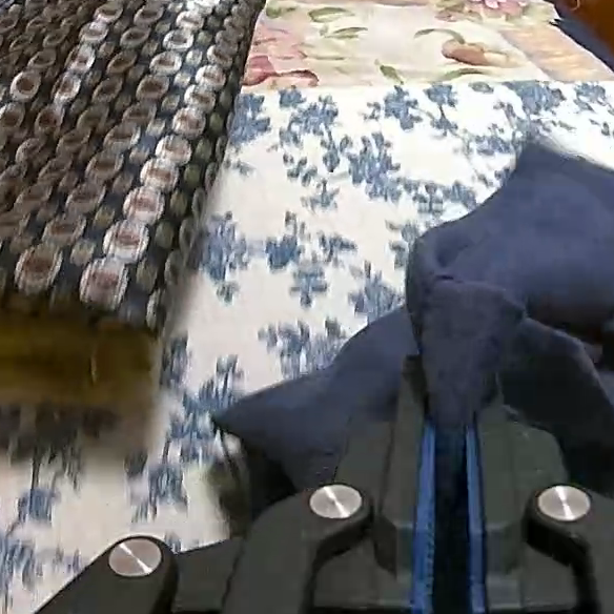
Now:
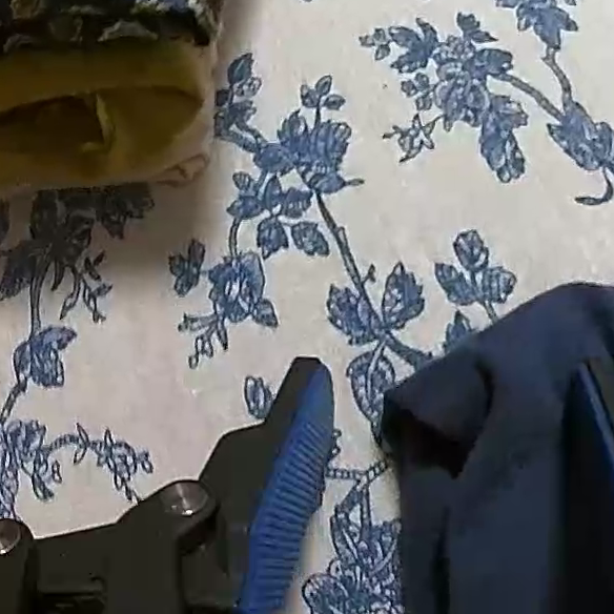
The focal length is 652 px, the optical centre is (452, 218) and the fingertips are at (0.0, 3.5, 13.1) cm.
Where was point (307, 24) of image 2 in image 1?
[225, 319]
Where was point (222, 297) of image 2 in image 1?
[156, 486]
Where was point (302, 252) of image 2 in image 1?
[206, 467]
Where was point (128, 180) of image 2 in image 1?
[103, 406]
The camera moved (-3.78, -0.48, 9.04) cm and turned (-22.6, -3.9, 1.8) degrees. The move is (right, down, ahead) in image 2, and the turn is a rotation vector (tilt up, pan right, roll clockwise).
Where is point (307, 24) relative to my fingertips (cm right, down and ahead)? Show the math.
Match in image 1: (225, 319)
Lens distortion: too large to triangulate
Estimated depth ≈ 18.0 cm
Right of the camera ≈ -4.2 cm
Down from the camera ≈ -5.6 cm
From the fingertips = (right, down, depth) − fingertips = (-4.2, -5.6, 18.0) − (0.0, 3.5, 13.1) = (-4.2, -9.1, 4.9) cm
Would the fingertips close on that exact spot? no
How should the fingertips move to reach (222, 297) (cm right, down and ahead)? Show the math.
Match in image 1: (156, 486)
Lens distortion: too large to triangulate
Estimated depth ≈ 13.8 cm
Right of the camera ≈ -5.1 cm
Down from the camera ≈ 1.7 cm
From the fingertips = (right, down, depth) − fingertips = (-5.1, 1.7, 13.8) − (0.0, 3.5, 13.1) = (-5.1, -1.8, 0.7) cm
Would the fingertips close on that exact spot? no
